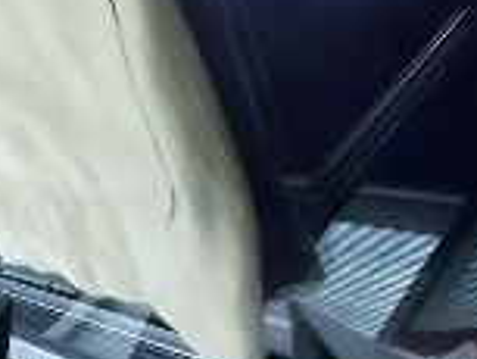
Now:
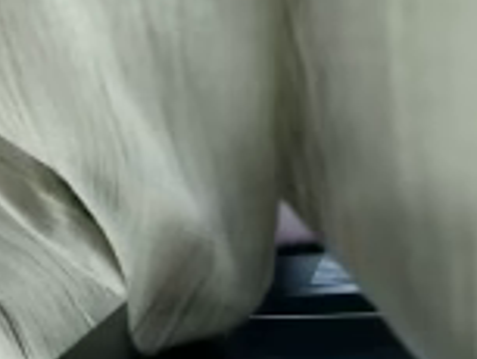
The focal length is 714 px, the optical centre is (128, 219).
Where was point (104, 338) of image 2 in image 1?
on the gripper
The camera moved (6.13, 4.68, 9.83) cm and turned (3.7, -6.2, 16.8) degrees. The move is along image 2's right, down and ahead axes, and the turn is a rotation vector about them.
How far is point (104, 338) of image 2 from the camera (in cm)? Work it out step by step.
Match in image 1: it moves with the camera, so can't triangulate
Estimated depth: about 13.9 cm
